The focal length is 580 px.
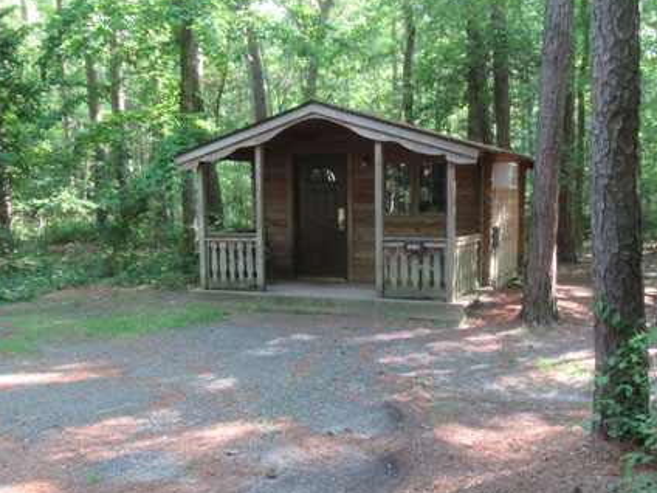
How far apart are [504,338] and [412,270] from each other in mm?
2031

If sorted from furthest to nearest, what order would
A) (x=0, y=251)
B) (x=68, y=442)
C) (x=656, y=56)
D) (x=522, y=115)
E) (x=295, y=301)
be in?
(x=522, y=115) > (x=656, y=56) > (x=0, y=251) > (x=295, y=301) > (x=68, y=442)

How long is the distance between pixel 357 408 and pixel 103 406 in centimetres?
233

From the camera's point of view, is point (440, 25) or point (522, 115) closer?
point (440, 25)

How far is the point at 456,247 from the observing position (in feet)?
30.9

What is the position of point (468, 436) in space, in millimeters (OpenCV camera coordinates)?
(1114, 1507, 4484)

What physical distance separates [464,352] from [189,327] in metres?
4.12

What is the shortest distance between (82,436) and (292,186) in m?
7.54

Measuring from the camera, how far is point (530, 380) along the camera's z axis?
609 cm

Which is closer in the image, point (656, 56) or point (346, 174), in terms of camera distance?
point (346, 174)

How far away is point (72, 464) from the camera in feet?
13.5

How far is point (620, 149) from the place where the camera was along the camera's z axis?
3723 mm

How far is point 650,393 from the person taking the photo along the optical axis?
3.52 m

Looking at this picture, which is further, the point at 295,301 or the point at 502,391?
the point at 295,301

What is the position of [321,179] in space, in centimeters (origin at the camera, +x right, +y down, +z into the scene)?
(-12, -131, 1154)

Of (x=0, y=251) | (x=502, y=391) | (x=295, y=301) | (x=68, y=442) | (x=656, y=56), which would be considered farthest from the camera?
(x=656, y=56)

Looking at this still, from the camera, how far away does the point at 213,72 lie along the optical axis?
22.2 metres

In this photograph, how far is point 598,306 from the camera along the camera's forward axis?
3.77 metres

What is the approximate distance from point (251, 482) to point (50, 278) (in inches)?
427

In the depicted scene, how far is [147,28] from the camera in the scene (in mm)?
13658

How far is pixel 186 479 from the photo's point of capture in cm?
383

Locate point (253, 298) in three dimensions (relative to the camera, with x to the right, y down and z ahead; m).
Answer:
(-1.32, 0.93, 10.37)

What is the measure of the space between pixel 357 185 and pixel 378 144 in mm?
1946
